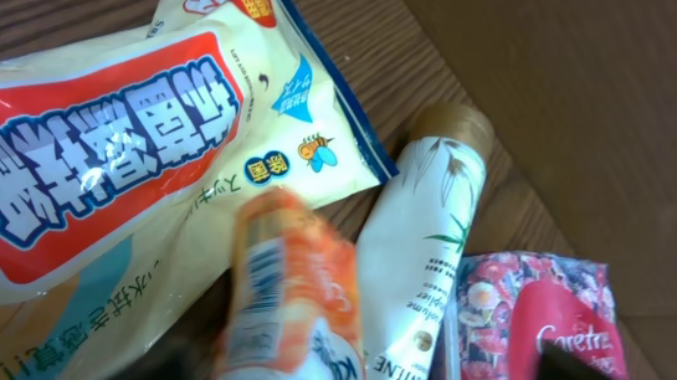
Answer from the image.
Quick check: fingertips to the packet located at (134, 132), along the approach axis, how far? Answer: ~39 millimeters
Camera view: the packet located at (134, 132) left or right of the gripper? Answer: left
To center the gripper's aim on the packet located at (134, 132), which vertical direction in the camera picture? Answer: up
